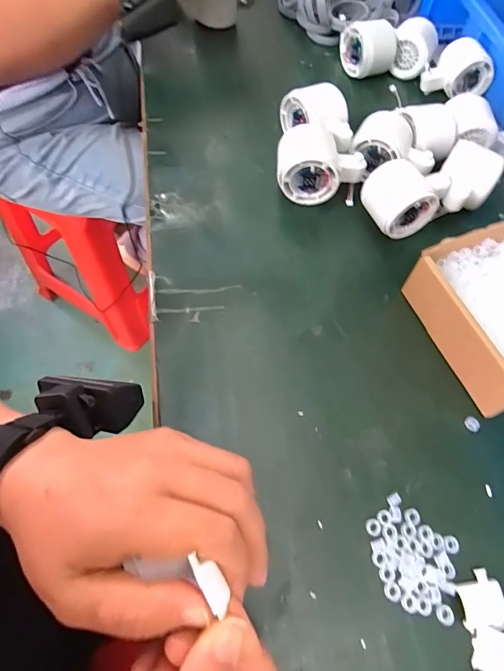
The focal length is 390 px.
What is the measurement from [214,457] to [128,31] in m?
0.468

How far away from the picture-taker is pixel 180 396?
28.9 centimetres

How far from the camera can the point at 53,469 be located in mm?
222

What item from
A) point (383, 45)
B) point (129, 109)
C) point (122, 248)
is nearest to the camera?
point (383, 45)

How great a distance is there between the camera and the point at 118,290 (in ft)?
2.985

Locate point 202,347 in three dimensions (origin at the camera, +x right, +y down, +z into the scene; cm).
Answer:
(-3.6, 0.8, 31.1)

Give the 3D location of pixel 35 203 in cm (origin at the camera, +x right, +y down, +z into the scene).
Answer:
(-35.4, -22.3, 68.7)

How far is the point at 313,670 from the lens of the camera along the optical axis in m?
0.230

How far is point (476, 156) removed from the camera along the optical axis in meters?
0.354

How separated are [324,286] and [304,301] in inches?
1.05

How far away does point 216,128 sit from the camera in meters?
0.482

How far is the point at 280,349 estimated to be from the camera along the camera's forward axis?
0.315m

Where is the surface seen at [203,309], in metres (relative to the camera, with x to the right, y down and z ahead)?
(-0.037, -0.023, 0.328)

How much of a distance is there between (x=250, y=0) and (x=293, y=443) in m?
0.659

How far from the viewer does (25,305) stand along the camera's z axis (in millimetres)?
1179

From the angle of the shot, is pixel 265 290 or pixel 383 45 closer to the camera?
pixel 265 290

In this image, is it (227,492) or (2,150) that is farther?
(2,150)

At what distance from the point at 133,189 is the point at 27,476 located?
50.1 centimetres

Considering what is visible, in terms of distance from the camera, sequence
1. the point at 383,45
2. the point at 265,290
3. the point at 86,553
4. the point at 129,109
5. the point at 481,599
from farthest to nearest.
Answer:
the point at 129,109
the point at 383,45
the point at 265,290
the point at 481,599
the point at 86,553

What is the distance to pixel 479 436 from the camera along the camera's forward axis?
287 millimetres

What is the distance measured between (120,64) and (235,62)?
18.7cm

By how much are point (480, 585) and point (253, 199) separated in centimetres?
35.9

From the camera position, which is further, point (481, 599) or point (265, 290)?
point (265, 290)
